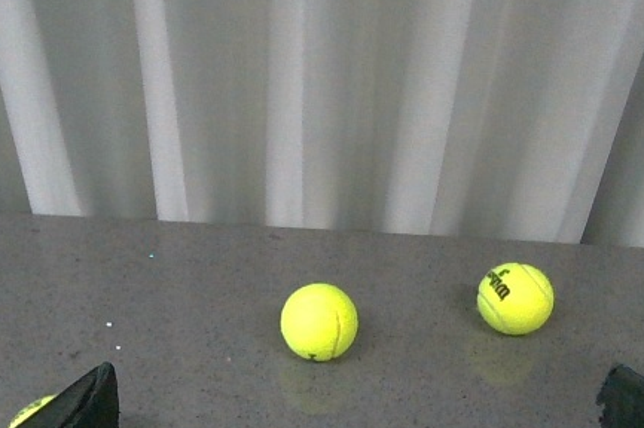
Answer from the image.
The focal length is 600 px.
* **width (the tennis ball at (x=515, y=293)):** 2.6 in.
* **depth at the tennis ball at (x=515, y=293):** 21.2 in.
